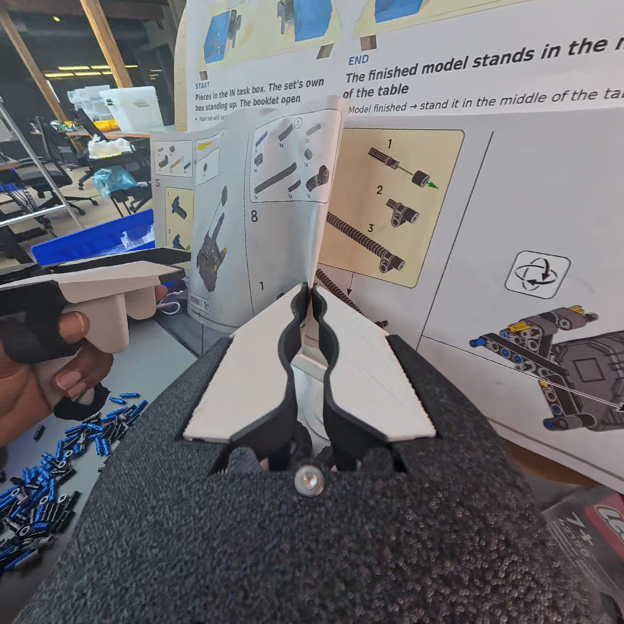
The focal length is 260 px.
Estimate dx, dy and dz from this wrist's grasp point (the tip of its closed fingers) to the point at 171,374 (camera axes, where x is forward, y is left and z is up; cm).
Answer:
(22.4, 20.3, -10.4)

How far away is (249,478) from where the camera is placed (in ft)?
0.170

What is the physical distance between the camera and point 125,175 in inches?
92.23

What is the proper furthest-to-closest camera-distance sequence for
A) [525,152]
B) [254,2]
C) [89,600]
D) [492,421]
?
[254,2]
[492,421]
[525,152]
[89,600]

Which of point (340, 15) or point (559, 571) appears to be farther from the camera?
point (340, 15)

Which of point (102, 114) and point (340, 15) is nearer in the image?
point (340, 15)

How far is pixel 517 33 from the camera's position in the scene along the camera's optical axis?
3.74 inches

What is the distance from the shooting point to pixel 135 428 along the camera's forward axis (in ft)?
0.213

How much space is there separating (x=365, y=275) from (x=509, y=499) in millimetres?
105

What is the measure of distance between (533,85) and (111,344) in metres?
0.259

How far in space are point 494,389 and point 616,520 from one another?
0.095m

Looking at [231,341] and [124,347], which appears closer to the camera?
[231,341]

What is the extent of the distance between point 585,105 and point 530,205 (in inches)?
1.31

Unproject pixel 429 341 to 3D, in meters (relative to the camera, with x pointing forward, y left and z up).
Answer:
(0.126, -0.057, -0.014)

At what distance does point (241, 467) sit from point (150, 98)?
4.824 meters

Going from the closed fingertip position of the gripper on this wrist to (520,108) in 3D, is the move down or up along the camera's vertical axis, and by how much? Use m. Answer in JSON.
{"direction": "up", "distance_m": 0.062}

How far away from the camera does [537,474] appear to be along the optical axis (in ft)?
0.388

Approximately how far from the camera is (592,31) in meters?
0.085

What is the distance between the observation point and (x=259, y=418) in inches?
2.64

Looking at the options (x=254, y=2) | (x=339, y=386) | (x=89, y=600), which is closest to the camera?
(x=89, y=600)

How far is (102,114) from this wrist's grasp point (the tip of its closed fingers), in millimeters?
5951

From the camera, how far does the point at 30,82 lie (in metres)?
4.935

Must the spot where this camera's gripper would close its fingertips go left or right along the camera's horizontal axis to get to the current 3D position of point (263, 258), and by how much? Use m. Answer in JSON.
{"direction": "left", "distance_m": 0.029}

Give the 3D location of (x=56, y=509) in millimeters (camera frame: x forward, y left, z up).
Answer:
(257, 251, -194)

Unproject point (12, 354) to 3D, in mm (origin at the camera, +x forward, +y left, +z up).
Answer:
(156, 178, -25)

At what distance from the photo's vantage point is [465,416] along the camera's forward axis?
68 millimetres
